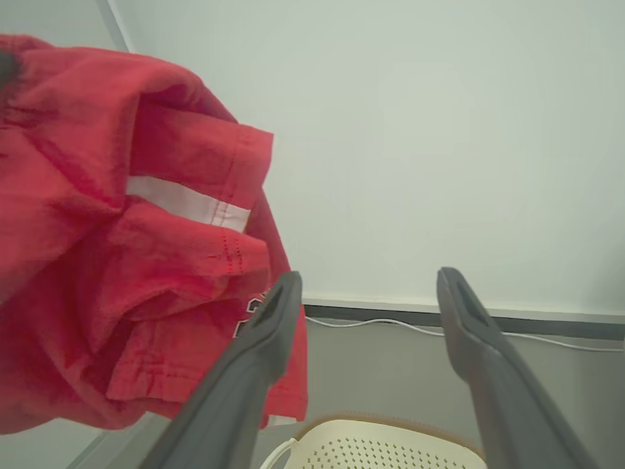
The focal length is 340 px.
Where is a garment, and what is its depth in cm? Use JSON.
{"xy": [105, 231], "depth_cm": 13.9}
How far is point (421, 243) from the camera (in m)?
0.738
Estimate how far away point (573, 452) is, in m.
0.054
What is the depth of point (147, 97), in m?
0.147
